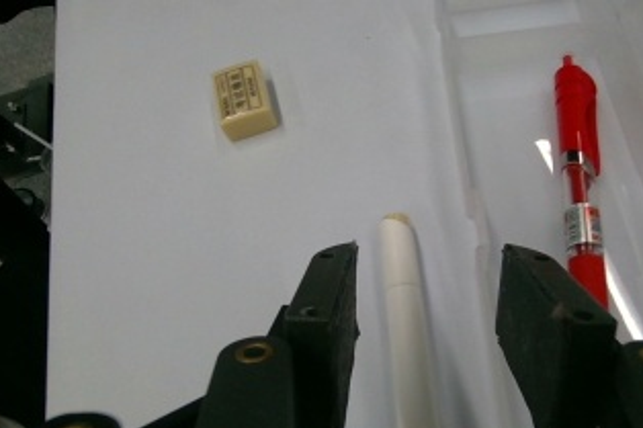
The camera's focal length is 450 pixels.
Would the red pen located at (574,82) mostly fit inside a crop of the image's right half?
yes

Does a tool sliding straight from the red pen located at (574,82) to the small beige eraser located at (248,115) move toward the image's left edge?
yes

